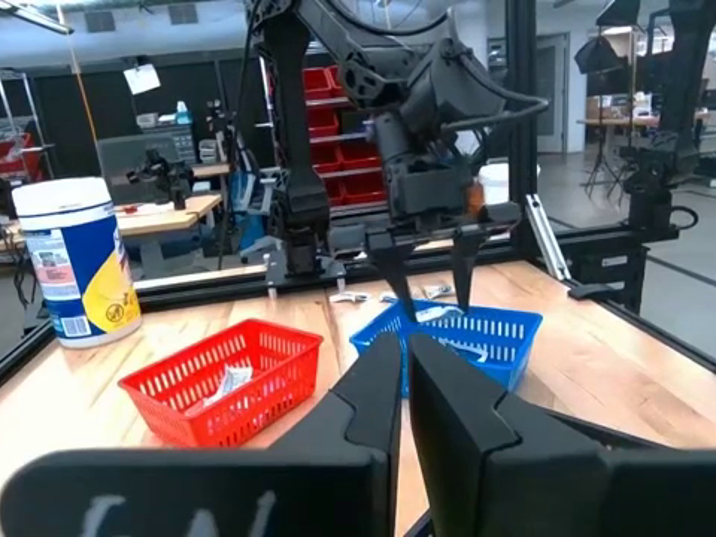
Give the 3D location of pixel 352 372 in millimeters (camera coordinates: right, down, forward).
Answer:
(-1, 18, 83)

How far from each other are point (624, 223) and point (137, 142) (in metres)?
2.40

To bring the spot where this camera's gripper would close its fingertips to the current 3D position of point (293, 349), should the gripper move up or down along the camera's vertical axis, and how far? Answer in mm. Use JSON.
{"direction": "down", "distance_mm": 59}

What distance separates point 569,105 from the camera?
4.07 metres

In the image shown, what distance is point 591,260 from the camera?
2.586 ft

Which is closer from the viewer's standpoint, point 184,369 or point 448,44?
point 448,44

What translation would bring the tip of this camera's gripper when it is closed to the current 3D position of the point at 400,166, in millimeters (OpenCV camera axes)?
(27, -111, 320)

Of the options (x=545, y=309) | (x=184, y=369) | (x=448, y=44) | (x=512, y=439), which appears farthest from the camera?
(x=545, y=309)

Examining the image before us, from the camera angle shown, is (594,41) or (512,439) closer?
(512,439)

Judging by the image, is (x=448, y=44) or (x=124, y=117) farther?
(x=124, y=117)

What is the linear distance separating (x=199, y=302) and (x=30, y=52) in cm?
421.5

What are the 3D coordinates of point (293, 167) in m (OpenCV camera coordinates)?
(-0.093, -0.143, 0.692)

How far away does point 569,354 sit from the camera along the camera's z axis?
49.0 cm

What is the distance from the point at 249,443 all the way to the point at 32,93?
14.158 ft

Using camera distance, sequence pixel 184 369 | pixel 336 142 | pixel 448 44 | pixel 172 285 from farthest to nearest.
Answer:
pixel 336 142, pixel 172 285, pixel 184 369, pixel 448 44

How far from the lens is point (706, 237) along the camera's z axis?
3.14 m

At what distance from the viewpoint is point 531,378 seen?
0.45 meters

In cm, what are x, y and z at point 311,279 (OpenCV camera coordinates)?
(-7.3, 1.8, 75.0)

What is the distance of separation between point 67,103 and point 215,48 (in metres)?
1.24

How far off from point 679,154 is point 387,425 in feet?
2.81

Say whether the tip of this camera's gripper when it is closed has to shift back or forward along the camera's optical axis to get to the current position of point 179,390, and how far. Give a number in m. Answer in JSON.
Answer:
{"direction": "forward", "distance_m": 0.335}

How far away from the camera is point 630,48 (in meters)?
3.84

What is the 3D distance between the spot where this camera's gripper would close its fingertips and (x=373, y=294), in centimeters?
60.1

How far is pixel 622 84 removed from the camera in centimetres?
390.3

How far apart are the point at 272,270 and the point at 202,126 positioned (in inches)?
144.02

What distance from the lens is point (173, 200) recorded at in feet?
6.97

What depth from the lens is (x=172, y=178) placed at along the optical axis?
2223 millimetres
